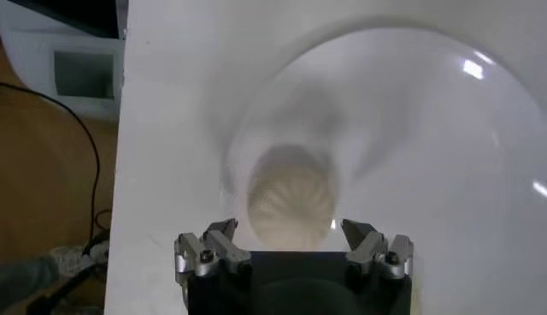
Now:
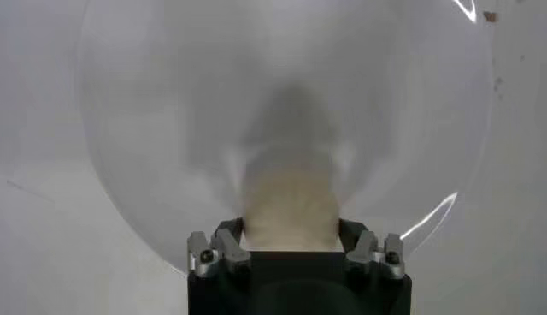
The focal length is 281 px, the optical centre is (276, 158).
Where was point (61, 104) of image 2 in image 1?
[200, 181]
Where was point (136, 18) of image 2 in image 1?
[272, 126]
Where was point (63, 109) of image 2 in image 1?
[201, 185]
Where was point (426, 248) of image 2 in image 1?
out of view
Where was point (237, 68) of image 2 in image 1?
[342, 169]
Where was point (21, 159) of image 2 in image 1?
[163, 220]
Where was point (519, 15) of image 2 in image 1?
out of view
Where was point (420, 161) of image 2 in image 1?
[493, 263]
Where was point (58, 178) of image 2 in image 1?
hidden
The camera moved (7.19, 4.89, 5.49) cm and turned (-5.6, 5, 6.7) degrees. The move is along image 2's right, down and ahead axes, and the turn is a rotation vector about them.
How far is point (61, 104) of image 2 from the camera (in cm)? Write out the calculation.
Match in image 1: (200, 181)
Lens distortion: small
Corrected for the turn = (200, 181) rotated by (5.6, -5, -6.7) degrees = (175, 164)
Disparity in x = 175 − 61 = 114 px
Pixels from centre = 175 − 276 = -101 px
Depth = (focal length × move right − pixels from centre × move ahead) ÷ disparity = (281 × 7.19 − (-101) × 5.49) ÷ 114 = (2020.39 − (-554.49)) ÷ 114 = 2574.88 ÷ 114 = 22.6 cm
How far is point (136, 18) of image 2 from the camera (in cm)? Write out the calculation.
Match in image 1: (272, 126)
Lens distortion: small
Corrected for the turn = (272, 126) rotated by (5.6, -5, -6.7) degrees = (242, 100)
Disparity in x = 242 − 136 = 106 px
Pixels from centre = 242 − 276 = -34 px
Depth = (focal length × move right − pixels from centre × move ahead) ÷ disparity = (281 × 7.19 − (-34) × 5.49) ÷ 106 = (2020.39 − (-186.66)) ÷ 106 = 2207.05 ÷ 106 = 20.8 cm
